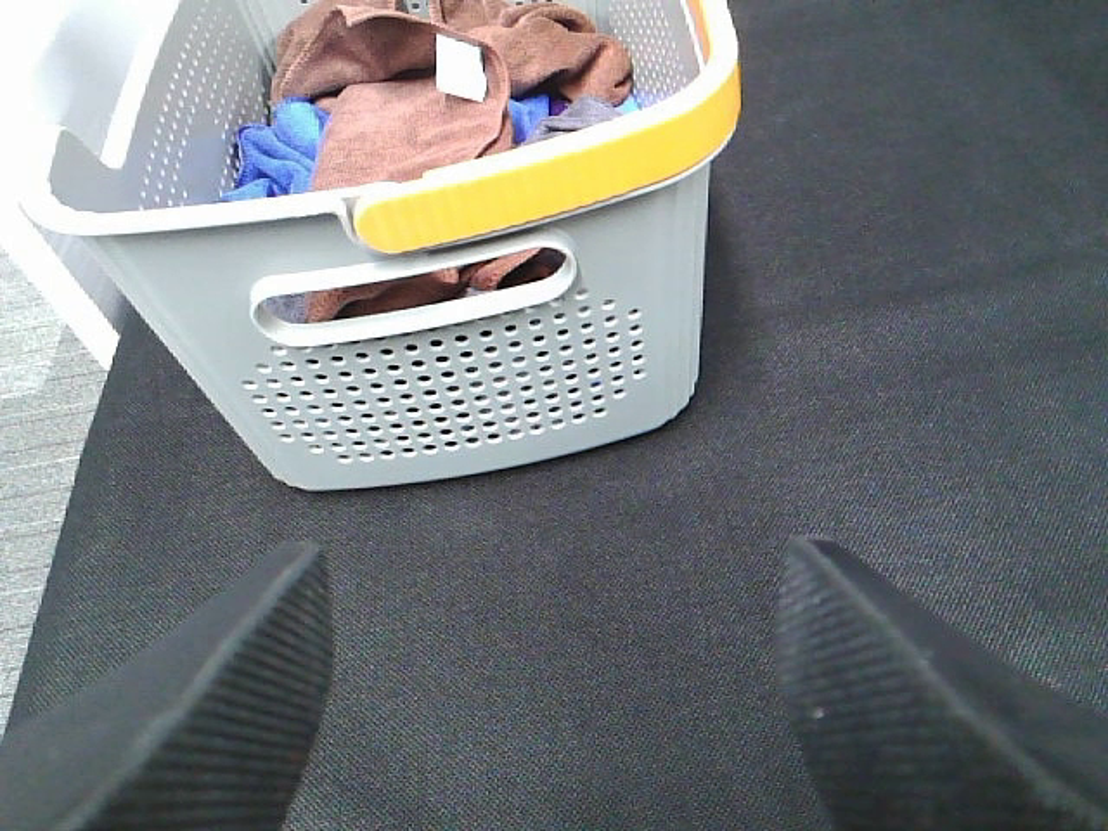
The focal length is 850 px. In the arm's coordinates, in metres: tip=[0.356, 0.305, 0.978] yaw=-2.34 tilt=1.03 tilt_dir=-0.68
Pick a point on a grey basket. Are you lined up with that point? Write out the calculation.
Grey basket: pixel (485, 381)
Where the gripper would land, going straight down: below the image
Offset right in the image ≈ -0.049 m
Offset up in the image ≈ 0.179 m
Image right, in the arm's axes = (cos(yaw), sin(yaw)) = (cos(-2.34), sin(-2.34)) = (-0.696, -0.718)
Image up, in the arm's axes = (-sin(yaw), cos(yaw)) = (0.718, -0.696)
Move = offset right × image right + offset up × image up = -0.049 × (-0.696, -0.718) + 0.179 × (0.718, -0.696) = (0.163, -0.089) m
Target = tip + move = (0.356, 0.305) + (0.163, -0.089) = (0.519, 0.216) m
Distance to move = √(0.163² + (-0.089)²) = 0.186 m
Lined up (within 0.02 m)? 0.186 ≥ 0.02, so no
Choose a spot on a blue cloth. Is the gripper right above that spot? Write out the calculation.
Blue cloth: pixel (276, 146)
Where the gripper would land, going straight down: below the image
Offset right in the image ≈ -0.177 m
Offset up in the image ≈ 0.356 m
Image right, in the arm's axes = (cos(yaw), sin(yaw)) = (cos(-2.34), sin(-2.34)) = (-0.696, -0.718)
Image up, in the arm's axes = (-sin(yaw), cos(yaw)) = (0.718, -0.696)
Move = offset right × image right + offset up × image up = -0.177 × (-0.696, -0.718) + 0.356 × (0.718, -0.696) = (0.379, -0.121) m
Target = tip + move = (0.356, 0.305) + (0.379, -0.121) = (0.735, 0.184) m
Distance to move = √(0.379² + (-0.121)²) = 0.398 m
Lined up (within 0.02 m)? 0.398 ≥ 0.02, so no
